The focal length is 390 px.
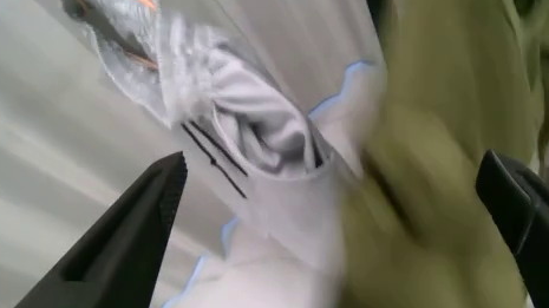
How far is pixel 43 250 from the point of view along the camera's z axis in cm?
103.7

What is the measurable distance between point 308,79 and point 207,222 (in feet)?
2.13

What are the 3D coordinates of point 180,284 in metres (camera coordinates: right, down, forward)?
(-0.339, 0.477, 1.392)

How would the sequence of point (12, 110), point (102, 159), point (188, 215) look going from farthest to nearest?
point (188, 215) → point (102, 159) → point (12, 110)

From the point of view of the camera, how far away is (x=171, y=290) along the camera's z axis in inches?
54.30

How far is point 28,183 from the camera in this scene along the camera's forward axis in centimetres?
96.2

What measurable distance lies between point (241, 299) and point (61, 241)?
1.868 feet

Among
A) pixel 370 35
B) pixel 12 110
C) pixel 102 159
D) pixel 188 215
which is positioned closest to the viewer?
pixel 12 110

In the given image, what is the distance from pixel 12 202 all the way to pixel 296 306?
0.81m

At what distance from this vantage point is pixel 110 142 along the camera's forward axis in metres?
1.07

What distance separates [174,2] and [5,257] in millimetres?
771

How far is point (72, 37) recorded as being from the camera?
91.1 centimetres

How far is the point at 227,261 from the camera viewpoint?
4.588 ft

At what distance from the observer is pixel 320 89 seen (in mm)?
1535

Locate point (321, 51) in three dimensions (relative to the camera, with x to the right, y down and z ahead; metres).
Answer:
(0.182, -0.387, 1.465)

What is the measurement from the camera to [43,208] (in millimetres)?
999

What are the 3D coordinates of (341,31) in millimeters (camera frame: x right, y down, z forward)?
(269, -484, 1525)

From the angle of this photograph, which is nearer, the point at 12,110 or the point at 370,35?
the point at 12,110

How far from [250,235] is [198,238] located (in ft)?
0.64

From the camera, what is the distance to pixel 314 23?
55.17 inches

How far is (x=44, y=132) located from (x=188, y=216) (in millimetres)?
502

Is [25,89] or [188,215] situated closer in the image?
[25,89]

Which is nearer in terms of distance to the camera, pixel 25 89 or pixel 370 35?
pixel 25 89
